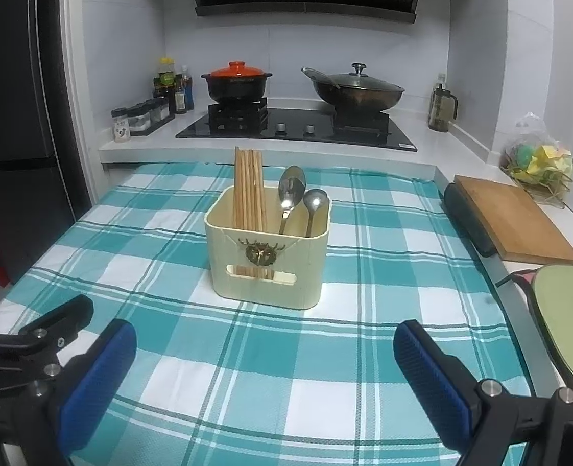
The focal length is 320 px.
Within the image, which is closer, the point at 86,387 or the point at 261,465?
the point at 86,387

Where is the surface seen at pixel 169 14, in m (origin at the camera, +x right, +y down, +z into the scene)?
(-0.502, -0.973, 1.074)

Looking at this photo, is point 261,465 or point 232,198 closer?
point 261,465

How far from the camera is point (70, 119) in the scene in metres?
0.729

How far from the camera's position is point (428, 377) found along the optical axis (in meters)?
0.090

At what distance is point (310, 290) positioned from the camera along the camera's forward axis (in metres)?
0.417

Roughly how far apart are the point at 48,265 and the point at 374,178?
2.585 ft

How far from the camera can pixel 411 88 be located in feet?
3.854

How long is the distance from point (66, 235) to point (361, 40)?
1.246 metres

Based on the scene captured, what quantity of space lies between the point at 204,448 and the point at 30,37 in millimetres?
1138

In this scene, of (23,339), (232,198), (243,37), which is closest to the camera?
(23,339)

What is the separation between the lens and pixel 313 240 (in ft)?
1.209

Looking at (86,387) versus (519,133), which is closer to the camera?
(86,387)

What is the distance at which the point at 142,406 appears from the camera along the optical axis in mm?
289

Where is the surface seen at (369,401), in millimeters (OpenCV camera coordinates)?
(98, 192, 314)

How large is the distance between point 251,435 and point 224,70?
104.6cm

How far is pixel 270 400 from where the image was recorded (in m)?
0.316

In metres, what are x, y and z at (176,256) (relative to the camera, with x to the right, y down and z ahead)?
(-0.189, 0.041, 0.518)

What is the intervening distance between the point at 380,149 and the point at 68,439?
2.980ft

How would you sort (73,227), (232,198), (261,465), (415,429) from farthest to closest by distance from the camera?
(73,227) → (232,198) → (415,429) → (261,465)

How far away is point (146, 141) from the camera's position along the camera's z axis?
0.894 m

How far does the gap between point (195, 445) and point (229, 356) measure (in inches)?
4.88

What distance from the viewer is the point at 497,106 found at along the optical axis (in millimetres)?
742
